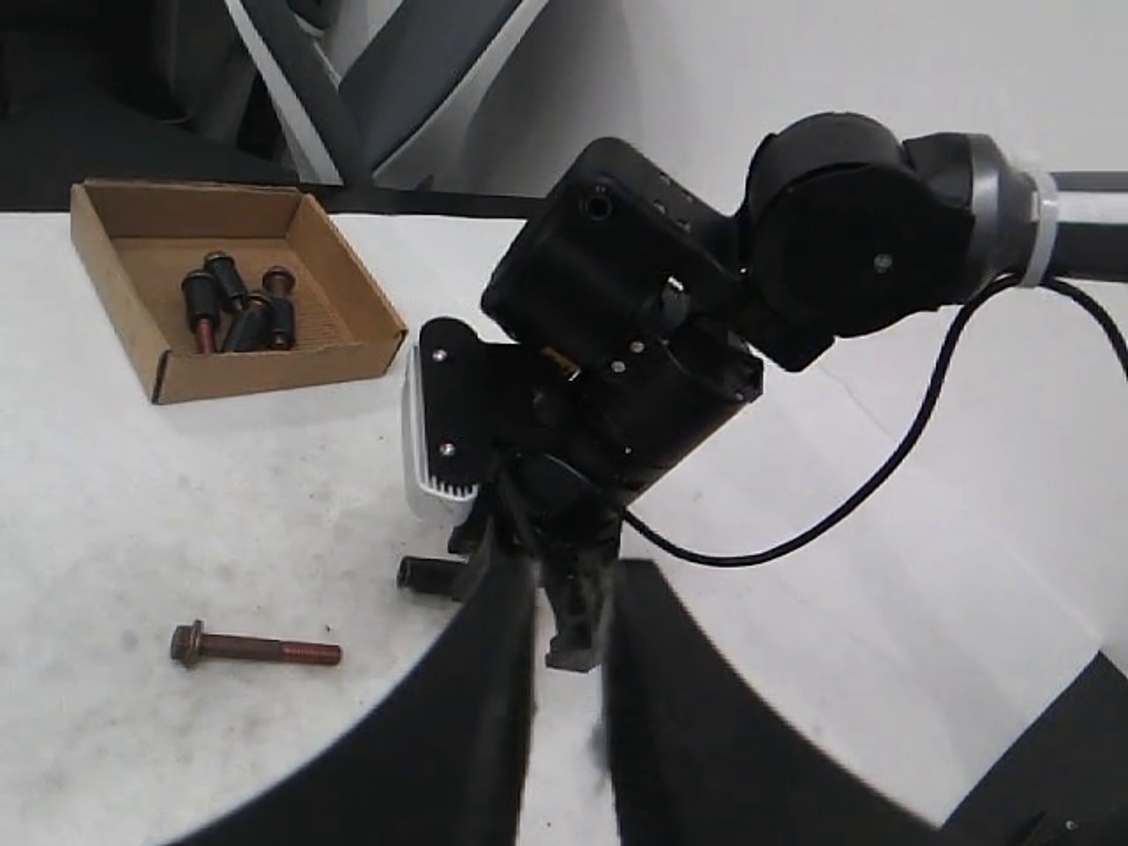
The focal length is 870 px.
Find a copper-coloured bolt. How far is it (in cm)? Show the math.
Location: (256, 651)
Endpoints: (171, 644), (310, 642)
Apparent span = √((310 − 171)² + (644 − 642)²) = 139 px
True span ≈ 6.0 cm
Distance from the camera = focal length × true span / apparent span = 870 × 6.0 / 139 = 37.6 cm
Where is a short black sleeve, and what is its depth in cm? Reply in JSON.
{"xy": [423, 575], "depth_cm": 45.9}
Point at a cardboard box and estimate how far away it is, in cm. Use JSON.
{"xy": [267, 367], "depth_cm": 50.9}
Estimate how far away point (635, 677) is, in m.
0.091
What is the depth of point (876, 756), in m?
0.525
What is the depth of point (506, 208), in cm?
84.7
